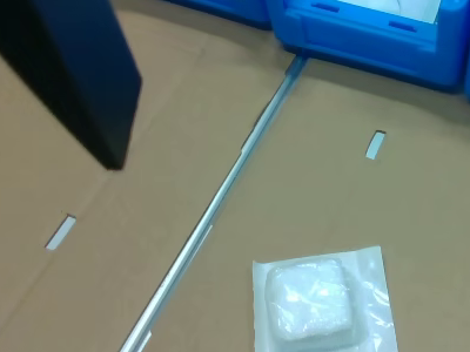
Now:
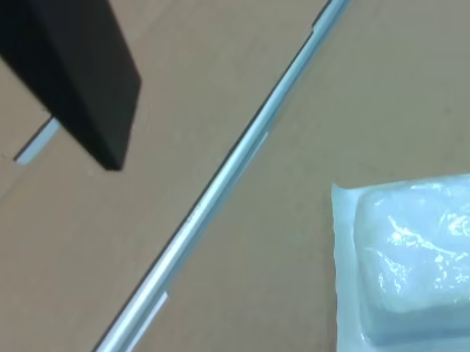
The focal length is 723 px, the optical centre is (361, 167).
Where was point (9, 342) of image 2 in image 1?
out of view
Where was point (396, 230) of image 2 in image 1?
[288, 292]
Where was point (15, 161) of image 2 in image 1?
[46, 247]
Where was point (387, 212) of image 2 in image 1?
[283, 282]
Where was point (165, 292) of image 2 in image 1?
[149, 332]
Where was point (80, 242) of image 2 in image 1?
[94, 301]
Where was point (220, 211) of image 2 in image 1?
[182, 279]
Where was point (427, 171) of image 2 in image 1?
[312, 250]
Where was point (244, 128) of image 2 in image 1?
[196, 222]
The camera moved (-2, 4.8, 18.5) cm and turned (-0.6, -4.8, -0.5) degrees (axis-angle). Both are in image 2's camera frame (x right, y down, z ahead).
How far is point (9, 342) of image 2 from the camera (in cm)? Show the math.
In image 1: out of view, so can't triangulate
Estimated depth ≈ 26.1 cm
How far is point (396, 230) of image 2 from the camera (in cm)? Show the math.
In image 1: (288, 292)
Lens distortion: small
With the camera's turn undone = (288, 292) rotated by (0.6, 4.8, 0.5) degrees = (348, 283)
Parallax in y = 283 − 230 = 53 px
Pixels from centre = 283 − 167 = 116 px
Depth = (focal length × move down − pixels from centre × move ahead) ÷ parallax = (723 × 4.8 − 116 × 18.5) ÷ 53 = (3470.4 − 2146) ÷ 53 = 1324.4 ÷ 53 = 25.0 cm
